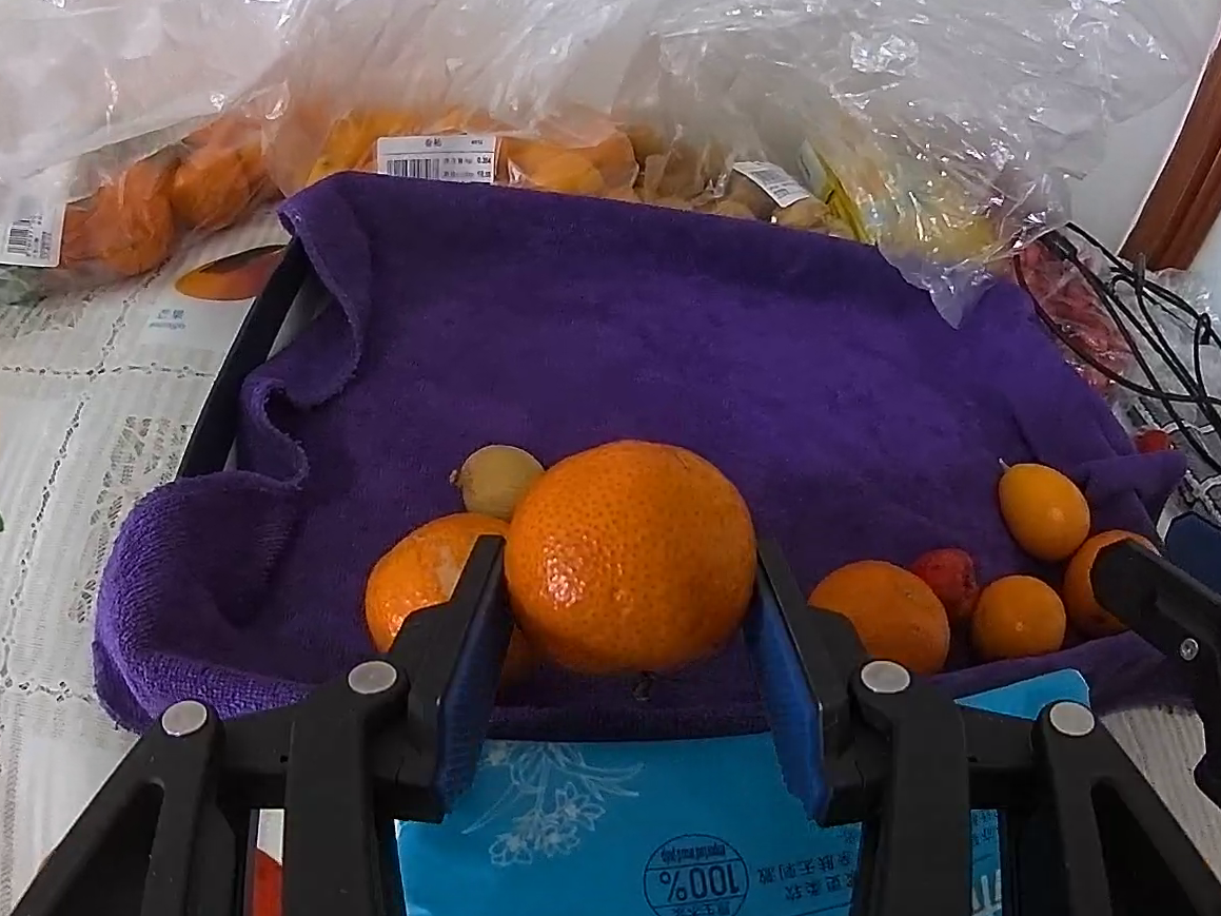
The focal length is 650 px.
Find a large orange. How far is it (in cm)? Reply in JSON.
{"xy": [628, 559], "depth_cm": 9.0}
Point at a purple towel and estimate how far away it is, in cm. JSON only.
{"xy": [552, 326], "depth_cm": 24.6}
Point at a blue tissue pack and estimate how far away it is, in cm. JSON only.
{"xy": [598, 882], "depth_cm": 7.4}
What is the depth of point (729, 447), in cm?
22.1
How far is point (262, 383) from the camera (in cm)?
16.1
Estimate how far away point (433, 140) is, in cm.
25.4
